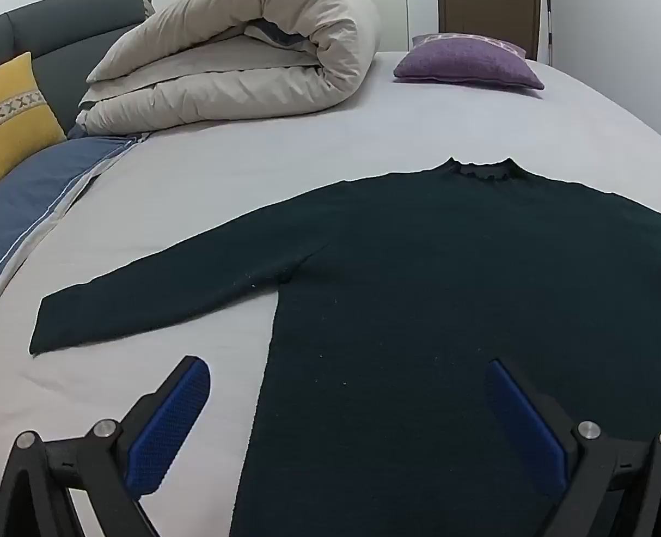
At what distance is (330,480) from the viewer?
0.606 feet

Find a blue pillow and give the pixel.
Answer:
[18, 221]

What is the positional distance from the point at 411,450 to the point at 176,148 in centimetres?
73.2

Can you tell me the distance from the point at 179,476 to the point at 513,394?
0.787ft

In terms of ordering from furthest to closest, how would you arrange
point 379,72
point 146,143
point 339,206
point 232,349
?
point 379,72 → point 146,143 → point 339,206 → point 232,349

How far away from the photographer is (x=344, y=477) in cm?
18.5

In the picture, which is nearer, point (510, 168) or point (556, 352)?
point (556, 352)

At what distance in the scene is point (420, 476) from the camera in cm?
17.8

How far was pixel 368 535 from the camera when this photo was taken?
15.3cm

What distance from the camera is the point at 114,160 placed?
0.705 metres

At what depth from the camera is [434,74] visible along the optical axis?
77.1 centimetres

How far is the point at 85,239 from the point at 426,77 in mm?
903

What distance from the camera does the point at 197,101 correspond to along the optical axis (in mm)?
680

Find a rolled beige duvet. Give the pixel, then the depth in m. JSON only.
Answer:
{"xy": [236, 52], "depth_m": 0.660}

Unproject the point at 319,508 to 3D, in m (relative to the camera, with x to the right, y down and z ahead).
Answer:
(-0.008, 0.152, 0.170)

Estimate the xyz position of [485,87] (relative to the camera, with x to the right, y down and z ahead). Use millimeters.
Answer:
(423, -496, 743)

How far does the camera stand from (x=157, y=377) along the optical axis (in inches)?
10.46

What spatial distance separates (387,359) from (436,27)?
2.776 meters

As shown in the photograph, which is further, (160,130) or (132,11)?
(132,11)
